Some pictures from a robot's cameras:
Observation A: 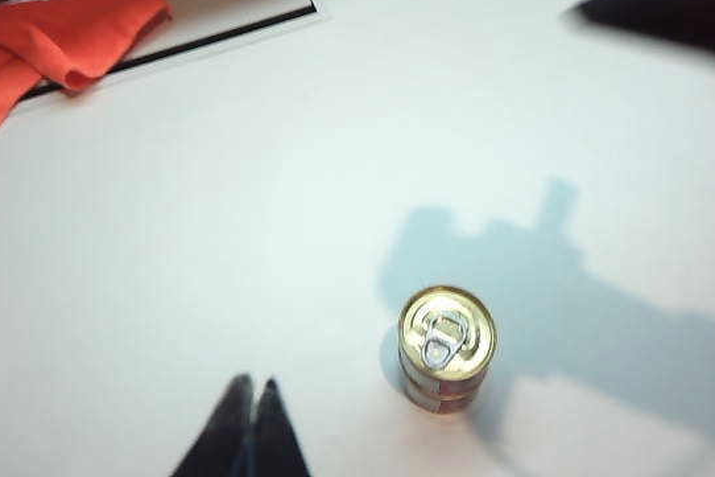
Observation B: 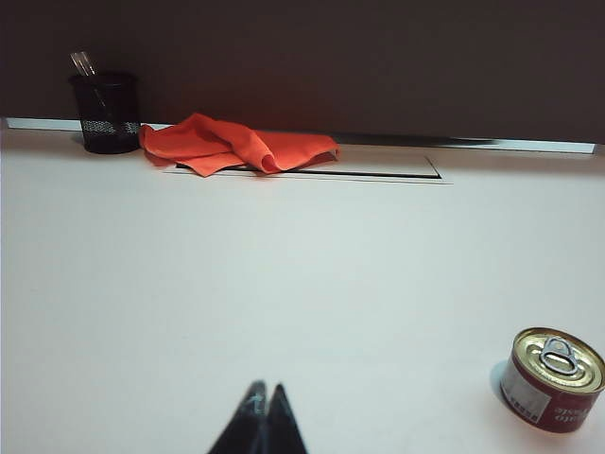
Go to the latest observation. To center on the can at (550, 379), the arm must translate right.
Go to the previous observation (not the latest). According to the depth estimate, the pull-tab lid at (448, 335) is 34 cm from the camera.
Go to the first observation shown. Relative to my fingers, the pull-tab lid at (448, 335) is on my right.
